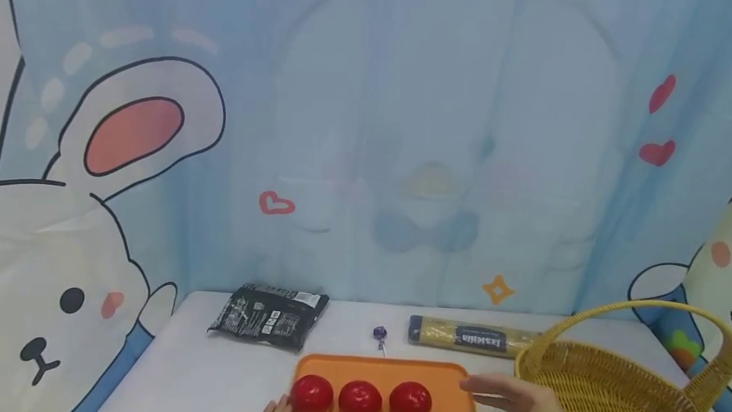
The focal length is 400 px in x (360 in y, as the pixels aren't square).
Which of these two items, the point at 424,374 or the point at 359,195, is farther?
the point at 359,195

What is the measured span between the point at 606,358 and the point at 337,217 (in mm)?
553

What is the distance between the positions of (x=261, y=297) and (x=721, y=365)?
75.4 cm

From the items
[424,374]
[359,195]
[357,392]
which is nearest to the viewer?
[357,392]

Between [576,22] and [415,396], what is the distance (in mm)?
639

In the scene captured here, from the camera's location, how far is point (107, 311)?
62.0 cm

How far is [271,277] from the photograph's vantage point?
0.854m

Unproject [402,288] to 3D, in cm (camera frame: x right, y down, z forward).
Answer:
(7.9, 20.1, 86.8)

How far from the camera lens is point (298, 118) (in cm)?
69.1

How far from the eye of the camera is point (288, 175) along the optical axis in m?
0.749

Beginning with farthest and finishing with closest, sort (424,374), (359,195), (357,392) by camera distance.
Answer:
(359,195) → (424,374) → (357,392)

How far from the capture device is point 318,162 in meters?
0.734

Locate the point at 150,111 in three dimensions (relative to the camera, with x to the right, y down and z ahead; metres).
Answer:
(-0.342, -0.165, 0.661)

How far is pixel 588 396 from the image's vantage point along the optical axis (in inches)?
25.81

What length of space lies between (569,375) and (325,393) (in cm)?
43.0

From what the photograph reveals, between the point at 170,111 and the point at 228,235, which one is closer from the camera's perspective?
the point at 170,111

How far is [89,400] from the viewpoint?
577mm

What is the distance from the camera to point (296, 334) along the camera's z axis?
0.742 metres

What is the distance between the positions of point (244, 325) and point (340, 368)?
0.705ft

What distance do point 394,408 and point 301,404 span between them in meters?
0.145

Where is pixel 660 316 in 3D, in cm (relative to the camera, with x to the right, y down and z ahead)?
(65.2, 27.2, 86.4)

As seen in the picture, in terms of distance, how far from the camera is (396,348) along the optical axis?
0.750 m

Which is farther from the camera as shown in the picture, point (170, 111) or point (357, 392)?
point (170, 111)
